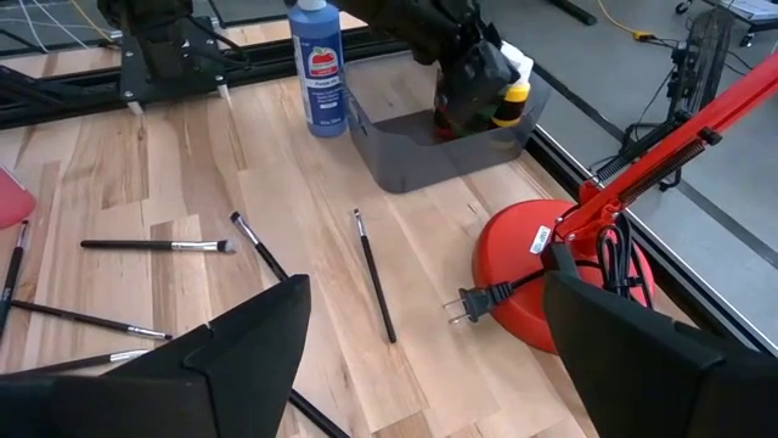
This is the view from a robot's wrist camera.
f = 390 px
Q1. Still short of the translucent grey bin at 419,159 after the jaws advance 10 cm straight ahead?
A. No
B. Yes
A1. B. Yes

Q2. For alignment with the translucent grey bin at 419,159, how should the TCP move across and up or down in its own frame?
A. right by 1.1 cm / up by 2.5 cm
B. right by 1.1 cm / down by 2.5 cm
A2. B. right by 1.1 cm / down by 2.5 cm

